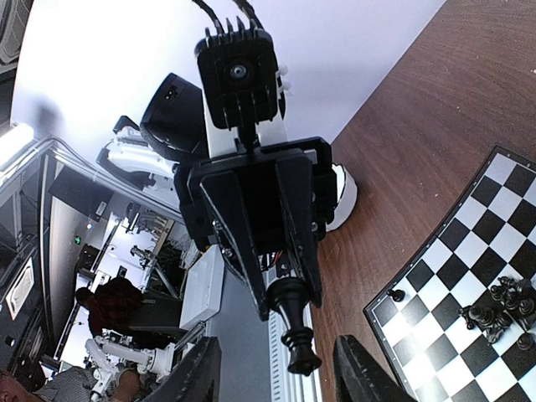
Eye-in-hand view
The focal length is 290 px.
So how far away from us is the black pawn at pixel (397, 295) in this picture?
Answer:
30.9 cm.
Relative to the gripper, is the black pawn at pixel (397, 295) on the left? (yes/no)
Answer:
No.
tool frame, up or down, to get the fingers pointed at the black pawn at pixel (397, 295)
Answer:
Down.
